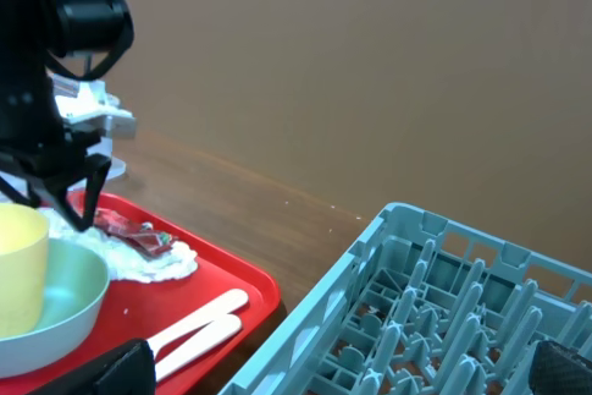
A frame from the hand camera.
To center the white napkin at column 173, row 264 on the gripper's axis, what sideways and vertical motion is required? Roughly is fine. Left: 17 centimeters; down: 14 centimeters
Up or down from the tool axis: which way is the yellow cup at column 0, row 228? Down
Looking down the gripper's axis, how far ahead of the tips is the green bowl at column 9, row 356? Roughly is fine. 11 centimeters
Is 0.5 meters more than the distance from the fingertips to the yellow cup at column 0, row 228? Yes
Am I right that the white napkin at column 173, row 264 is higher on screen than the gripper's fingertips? Yes
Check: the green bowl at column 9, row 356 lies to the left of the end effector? Yes
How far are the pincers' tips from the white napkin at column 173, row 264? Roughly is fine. 35 centimeters
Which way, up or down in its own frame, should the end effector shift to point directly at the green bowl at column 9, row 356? Down
